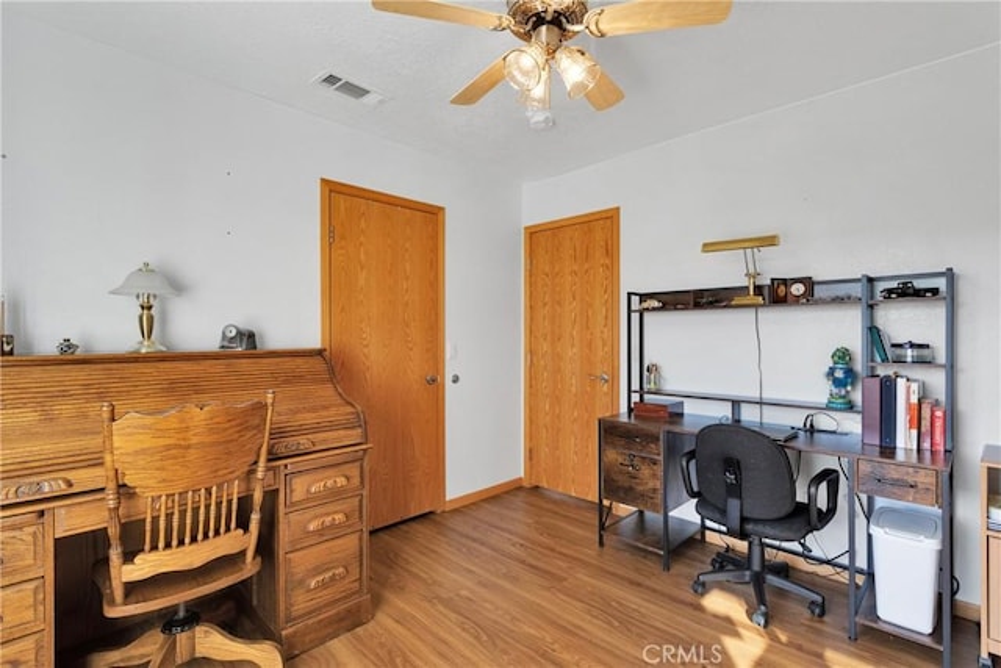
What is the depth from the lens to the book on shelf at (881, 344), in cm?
236.9
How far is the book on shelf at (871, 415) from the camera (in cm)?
224.4
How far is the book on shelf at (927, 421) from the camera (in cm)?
214.3
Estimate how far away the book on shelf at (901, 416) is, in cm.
217.8
